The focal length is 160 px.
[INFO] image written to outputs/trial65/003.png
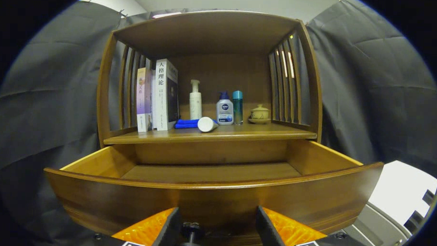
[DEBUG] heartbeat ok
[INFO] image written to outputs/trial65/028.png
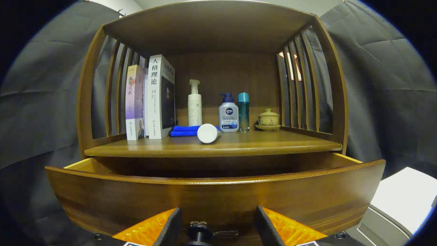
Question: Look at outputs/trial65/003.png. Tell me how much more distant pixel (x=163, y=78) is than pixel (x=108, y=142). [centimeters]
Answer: 14

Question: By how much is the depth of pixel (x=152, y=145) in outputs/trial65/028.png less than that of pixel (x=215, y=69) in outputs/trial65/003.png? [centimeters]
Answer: 38

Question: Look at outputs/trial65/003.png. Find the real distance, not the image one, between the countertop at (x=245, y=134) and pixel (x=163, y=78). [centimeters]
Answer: 33

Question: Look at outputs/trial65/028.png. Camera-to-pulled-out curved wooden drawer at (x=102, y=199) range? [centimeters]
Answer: 12

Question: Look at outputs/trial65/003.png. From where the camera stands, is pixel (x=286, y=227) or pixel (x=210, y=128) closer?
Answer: pixel (x=286, y=227)

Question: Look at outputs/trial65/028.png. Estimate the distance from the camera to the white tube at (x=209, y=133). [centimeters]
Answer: 28

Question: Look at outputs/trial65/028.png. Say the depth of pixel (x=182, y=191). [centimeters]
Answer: 12

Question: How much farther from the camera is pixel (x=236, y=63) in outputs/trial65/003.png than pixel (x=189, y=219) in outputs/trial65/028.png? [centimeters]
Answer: 54

